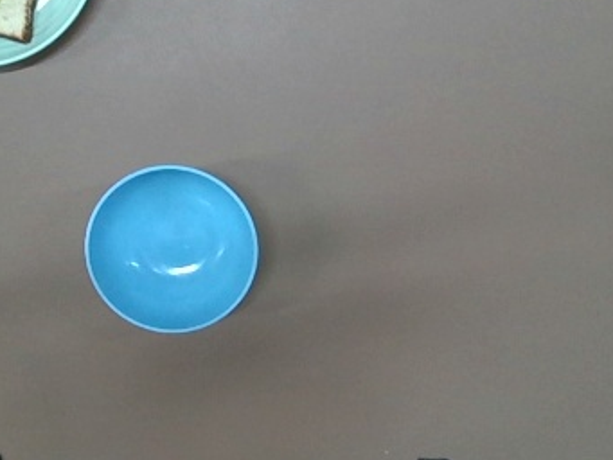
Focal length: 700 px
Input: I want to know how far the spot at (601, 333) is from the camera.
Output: That's 647 millimetres.
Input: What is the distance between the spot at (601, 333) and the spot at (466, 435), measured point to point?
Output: Roughly 153 millimetres.
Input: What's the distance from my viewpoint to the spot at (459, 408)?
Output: Looks like 648 millimetres.
